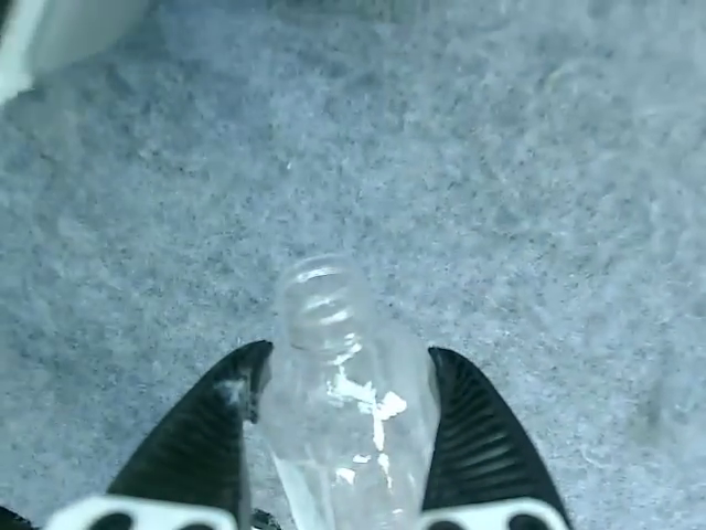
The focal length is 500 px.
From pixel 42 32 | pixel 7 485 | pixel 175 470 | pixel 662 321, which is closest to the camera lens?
pixel 175 470

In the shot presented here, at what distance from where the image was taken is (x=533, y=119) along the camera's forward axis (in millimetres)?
164

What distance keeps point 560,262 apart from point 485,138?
0.178 feet

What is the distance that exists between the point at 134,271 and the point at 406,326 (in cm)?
10.4

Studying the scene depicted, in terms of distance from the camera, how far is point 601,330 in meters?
0.193

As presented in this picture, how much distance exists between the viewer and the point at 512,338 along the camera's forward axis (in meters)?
0.194

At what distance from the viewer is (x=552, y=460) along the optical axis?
21.7cm

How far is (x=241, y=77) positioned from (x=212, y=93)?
0.011m

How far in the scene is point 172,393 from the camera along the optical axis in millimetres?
203

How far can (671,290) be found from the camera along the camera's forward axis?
187 mm

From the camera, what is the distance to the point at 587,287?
0.610 feet

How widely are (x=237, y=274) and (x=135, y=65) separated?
0.076 m

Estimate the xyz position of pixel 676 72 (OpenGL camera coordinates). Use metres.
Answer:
(0.100, 0.062, -0.159)

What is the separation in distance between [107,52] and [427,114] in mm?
103

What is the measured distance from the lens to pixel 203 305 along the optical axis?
0.621ft

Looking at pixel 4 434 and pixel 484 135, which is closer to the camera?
pixel 484 135

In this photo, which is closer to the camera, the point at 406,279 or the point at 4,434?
the point at 406,279

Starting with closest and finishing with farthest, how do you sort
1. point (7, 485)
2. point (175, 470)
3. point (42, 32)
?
point (175, 470), point (42, 32), point (7, 485)

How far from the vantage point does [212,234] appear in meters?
0.179

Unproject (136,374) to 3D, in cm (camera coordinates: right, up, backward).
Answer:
(-9.2, -4.4, -20.0)

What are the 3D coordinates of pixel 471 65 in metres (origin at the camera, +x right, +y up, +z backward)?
(0.034, 0.063, -0.158)

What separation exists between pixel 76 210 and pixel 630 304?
0.672ft

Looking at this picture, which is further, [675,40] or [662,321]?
[662,321]
